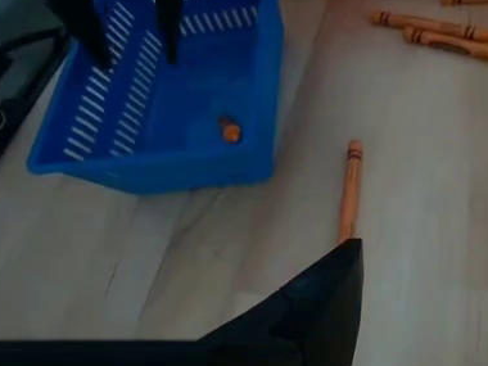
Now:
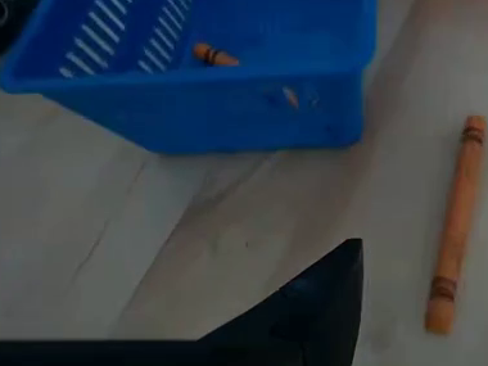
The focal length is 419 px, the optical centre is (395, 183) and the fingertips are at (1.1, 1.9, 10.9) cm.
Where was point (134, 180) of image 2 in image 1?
[129, 218]
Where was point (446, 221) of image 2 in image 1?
[340, 216]
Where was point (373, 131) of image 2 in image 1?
[287, 162]
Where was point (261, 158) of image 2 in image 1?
[216, 193]
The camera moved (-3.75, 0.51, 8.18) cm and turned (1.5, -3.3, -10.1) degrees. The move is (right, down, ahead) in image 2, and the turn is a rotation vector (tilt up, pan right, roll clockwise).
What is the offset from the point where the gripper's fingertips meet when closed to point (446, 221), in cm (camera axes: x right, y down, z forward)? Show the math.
In image 1: (340, 216)
Lens distortion: small
With the camera's turn undone = (340, 216) rotated by (-1.5, 3.3, 10.1) degrees = (358, 219)
Shift in x = 358 - 446 = -88 px
Pixels from centre = 358 - 395 = -37 px
Depth = (focal length × move right - pixels from centre × move ahead) / shift = (419 × (-3.75) - (-37) × 8.18) / (-88) = (-1571.25 - (-302.66)) / (-88) = -1268.59 / (-88) = 14.4 cm
Right of the camera = (x - centre x) × depth / focal length = (446 - 395) × 14.4 / 419 = 1.8 cm
Down from the camera = (y - centre y) × depth / focal length = (221 - 183) × 14.4 / 419 = 1.3 cm
Offset = (right, down, depth) - fingertips = (1.8, 1.3, 14.4) - (1.1, 1.9, 10.9) = (0.7, -0.6, 3.5) cm
Is that point where the fingertips would close? no
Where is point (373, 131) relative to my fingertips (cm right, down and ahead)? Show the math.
In image 1: (287, 162)
Lens distortion: small
With the camera's turn undone = (287, 162) rotated by (-1.5, 3.3, 10.1) degrees = (317, 157)
Shift in x = 317 - 373 = -56 px
Pixels from centre = 317 - 395 = -78 px
Depth = (focal length × move right - pixels from centre × move ahead) / shift = (419 × (-3.75) - (-78) × 8.18) / (-56) = (-1571.25 - (-638.04)) / (-56) = -933.21 / (-56) = 16.7 cm
Right of the camera = (x - centre x) × depth / focal length = (373 - 395) × 16.7 / 419 = -0.9 cm
Down from the camera = (y - centre y) × depth / focal length = (131 - 183) × 16.7 / 419 = -2.1 cm
Offset = (right, down, depth) - fingertips = (-0.9, -2.1, 16.7) - (1.1, 1.9, 10.9) = (-2.0, -4.0, 5.8) cm
Is that point where the fingertips would close? no
